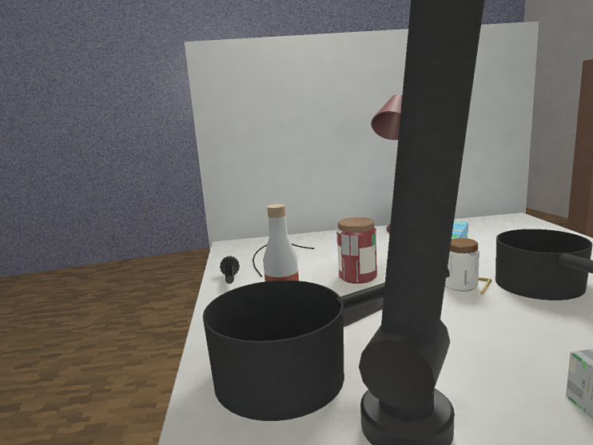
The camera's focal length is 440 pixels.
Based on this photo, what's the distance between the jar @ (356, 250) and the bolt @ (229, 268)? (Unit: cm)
About 30.5 cm apart.
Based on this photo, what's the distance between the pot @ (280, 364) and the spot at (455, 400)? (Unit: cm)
About 24.1 cm apart.
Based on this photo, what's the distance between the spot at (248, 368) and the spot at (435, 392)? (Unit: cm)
About 23.5 cm apart.
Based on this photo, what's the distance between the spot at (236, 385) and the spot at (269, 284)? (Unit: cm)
About 19.5 cm apart.
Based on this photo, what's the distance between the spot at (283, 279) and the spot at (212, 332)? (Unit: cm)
About 19.8 cm apart.
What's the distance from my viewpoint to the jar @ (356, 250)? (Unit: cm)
Roughly 95.6 cm from the viewpoint.
